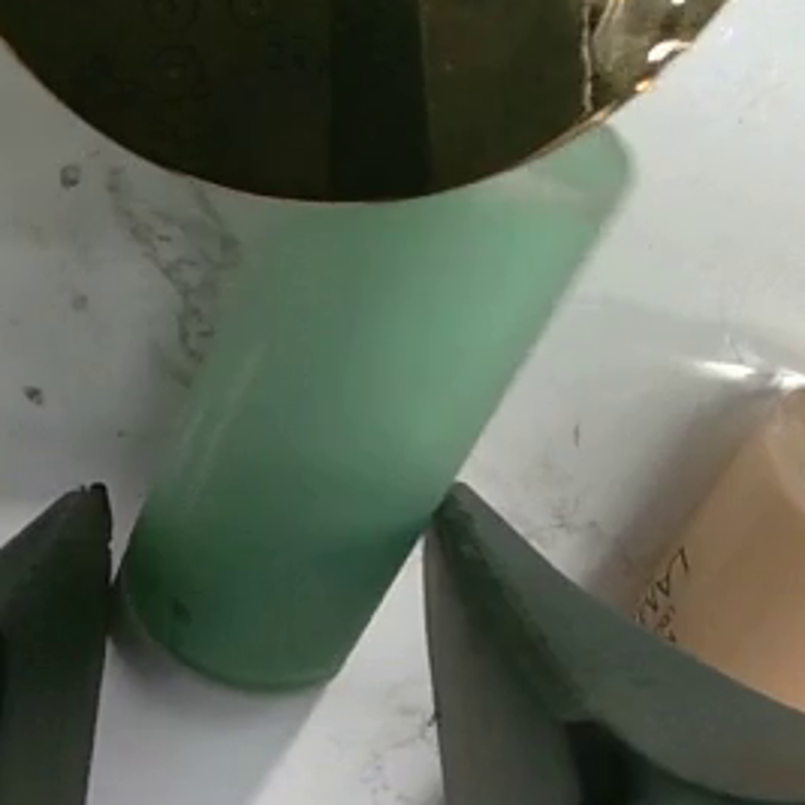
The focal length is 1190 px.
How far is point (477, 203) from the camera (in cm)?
11.0
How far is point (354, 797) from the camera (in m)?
0.204
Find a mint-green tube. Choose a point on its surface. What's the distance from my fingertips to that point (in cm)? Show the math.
Where the fingertips would meet: pixel (267, 505), depth ~ 14.9 cm
Mint-green tube: pixel (378, 330), depth ~ 11.8 cm
Ahead = object depth - fingertip depth = 11.8 - 14.9 = -3.1 cm
Right of the fingertips ~ 1.1 cm
Down from the fingertips ~ -2.1 cm
Distance = sqrt(ahead**2 + right**2 + down**2) = sqrt((-3.1)**2 + 1.1**2 + (-2.1)**2) = 3.9 cm
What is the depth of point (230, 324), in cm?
12.9
